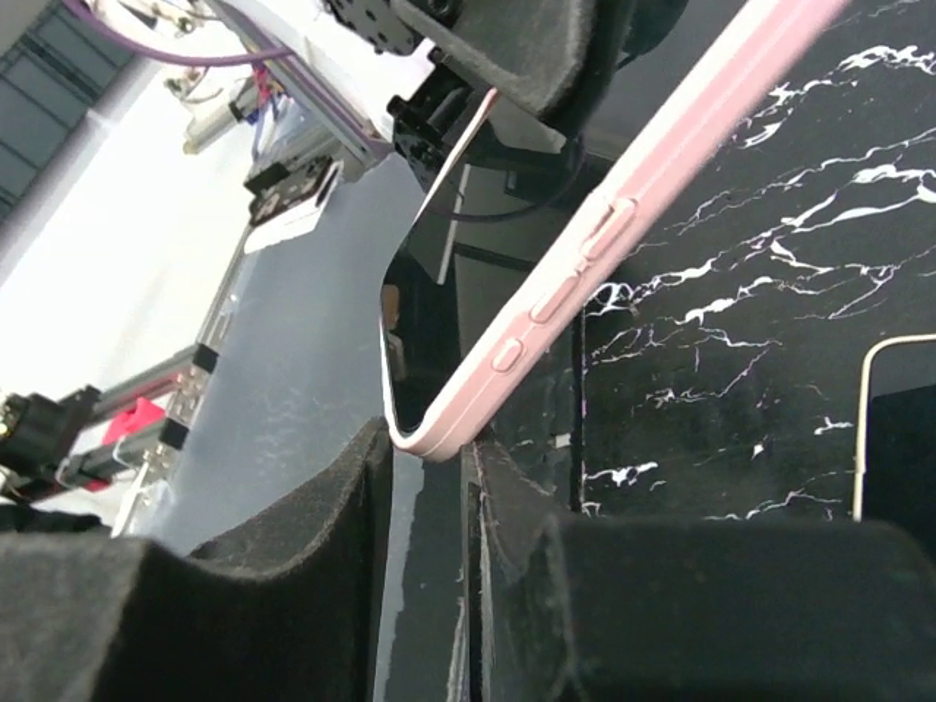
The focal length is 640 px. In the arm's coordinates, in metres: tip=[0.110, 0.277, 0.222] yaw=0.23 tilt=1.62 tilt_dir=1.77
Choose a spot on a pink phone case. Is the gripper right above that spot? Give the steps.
Pink phone case: pixel (762, 43)
Where the gripper would land: (427, 432)
Error right in the image: about 0.089 m
Error up in the image: about 0.001 m
Image right, in the arm's axes = (cos(yaw), sin(yaw)) = (cos(0.23), sin(0.23)) = (0.974, 0.228)
Image up, in the arm's axes = (-sin(yaw), cos(yaw)) = (-0.228, 0.974)
Move = error right * image right + error up * image up = 0.089 * (0.974, 0.228) + 0.001 * (-0.228, 0.974) = (0.086, 0.021) m
Target = tip + move = (0.110, 0.277) + (0.086, 0.021) = (0.196, 0.298) m
Distance to move = sqrt(0.086^2 + 0.021^2) = 0.089 m
Lined up (within 0.02 m)? 0.089 >= 0.02, so no
